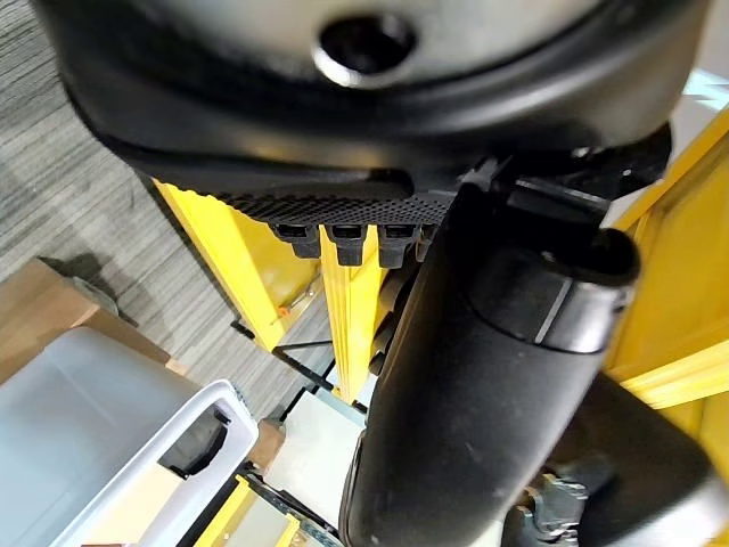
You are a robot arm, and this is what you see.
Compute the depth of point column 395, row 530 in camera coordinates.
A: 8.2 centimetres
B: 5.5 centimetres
A
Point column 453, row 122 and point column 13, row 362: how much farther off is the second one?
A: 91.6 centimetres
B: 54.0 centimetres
B
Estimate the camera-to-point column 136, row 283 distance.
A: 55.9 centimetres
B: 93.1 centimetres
B
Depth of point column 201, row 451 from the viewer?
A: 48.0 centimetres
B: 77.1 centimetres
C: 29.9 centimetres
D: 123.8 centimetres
B
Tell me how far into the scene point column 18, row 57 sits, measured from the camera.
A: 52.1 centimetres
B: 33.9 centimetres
A
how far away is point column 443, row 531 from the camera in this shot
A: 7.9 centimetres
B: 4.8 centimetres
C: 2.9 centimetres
A
